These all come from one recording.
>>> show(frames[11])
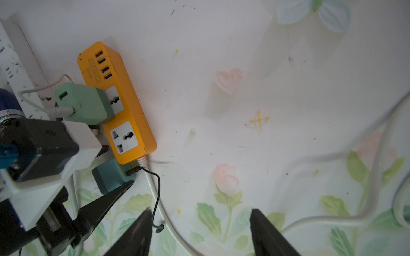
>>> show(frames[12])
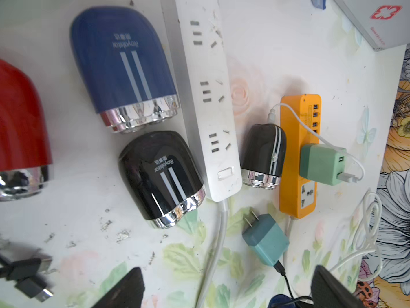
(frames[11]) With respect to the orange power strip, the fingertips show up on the right side of the frame.
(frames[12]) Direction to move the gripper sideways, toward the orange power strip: right.
